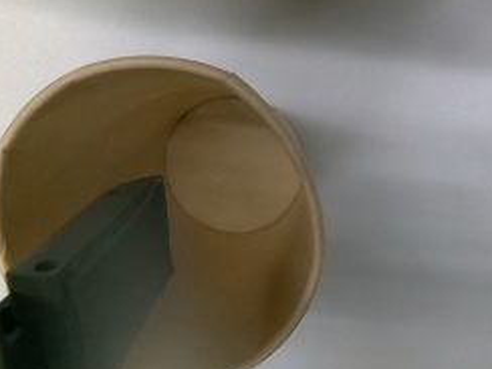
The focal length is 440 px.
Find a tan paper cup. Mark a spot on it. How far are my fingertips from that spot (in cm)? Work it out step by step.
Where the fingertips would meet: at (348, 194), depth ≈ 11.2 cm
Tan paper cup: at (144, 115), depth ≈ 13.7 cm
Ahead = object depth - fingertip depth = 13.7 - 11.2 = 2.5 cm
Right of the fingertips ≈ -6.2 cm
Down from the fingertips ≈ -2.3 cm
Distance = √(ahead² + right² + down²) = √(2.5² + (-6.2)² + (-2.3)²) = 7.1 cm
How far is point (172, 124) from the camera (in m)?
0.160
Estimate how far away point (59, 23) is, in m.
0.164
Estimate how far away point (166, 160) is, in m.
0.168
